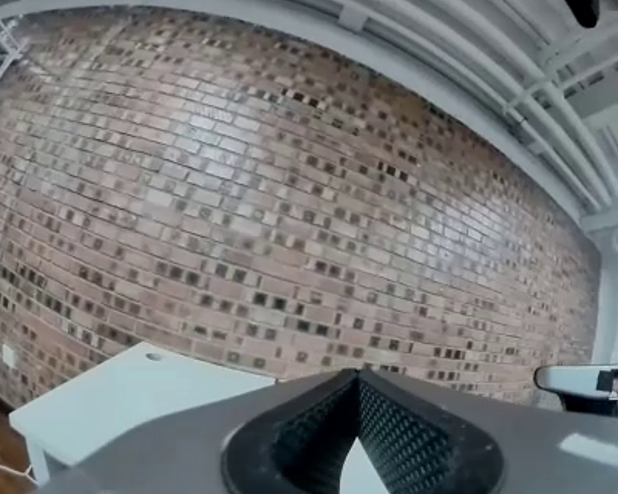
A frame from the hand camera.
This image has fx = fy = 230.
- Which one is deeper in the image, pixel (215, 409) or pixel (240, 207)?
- Pixel (240, 207).
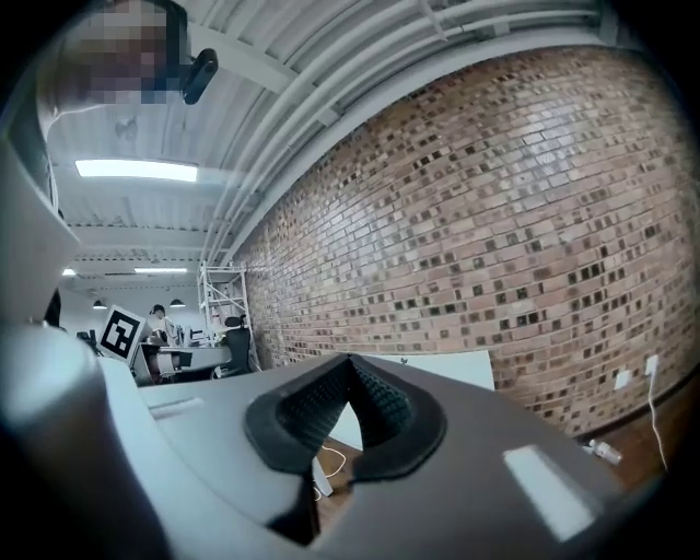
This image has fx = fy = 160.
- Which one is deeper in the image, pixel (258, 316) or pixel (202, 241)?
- Pixel (202, 241).
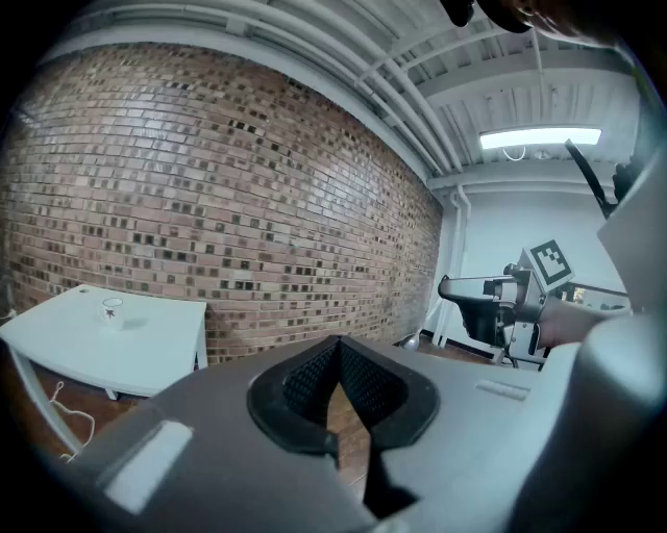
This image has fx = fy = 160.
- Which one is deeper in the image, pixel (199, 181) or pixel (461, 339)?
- Pixel (461, 339).
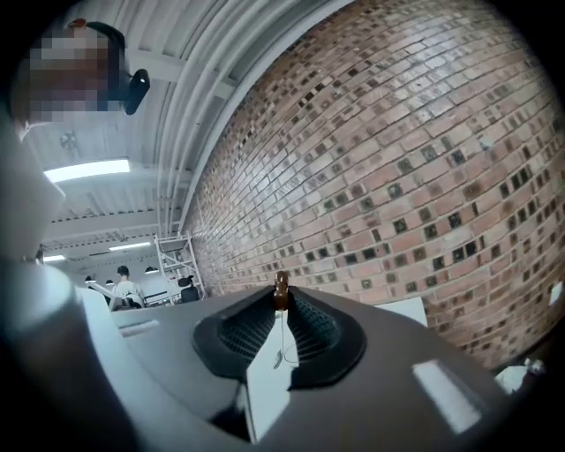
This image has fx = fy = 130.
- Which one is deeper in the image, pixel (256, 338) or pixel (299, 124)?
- Pixel (299, 124).
